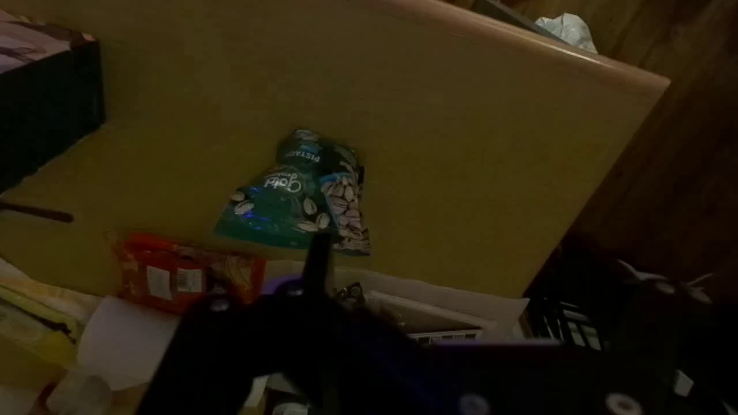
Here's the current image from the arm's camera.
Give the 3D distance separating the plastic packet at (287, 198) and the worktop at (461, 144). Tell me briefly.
Roughly 237 millimetres.

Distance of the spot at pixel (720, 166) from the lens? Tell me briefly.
The depth is 1621 millimetres.

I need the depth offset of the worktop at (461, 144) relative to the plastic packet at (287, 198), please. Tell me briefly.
The gap is 104 millimetres.

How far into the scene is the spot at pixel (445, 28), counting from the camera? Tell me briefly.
Roughly 462 millimetres.

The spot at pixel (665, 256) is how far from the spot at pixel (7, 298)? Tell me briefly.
approx 2228 millimetres

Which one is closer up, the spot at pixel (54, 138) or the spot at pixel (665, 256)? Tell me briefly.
Should be the spot at pixel (54, 138).

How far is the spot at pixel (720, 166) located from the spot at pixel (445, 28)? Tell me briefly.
About 1710 millimetres.

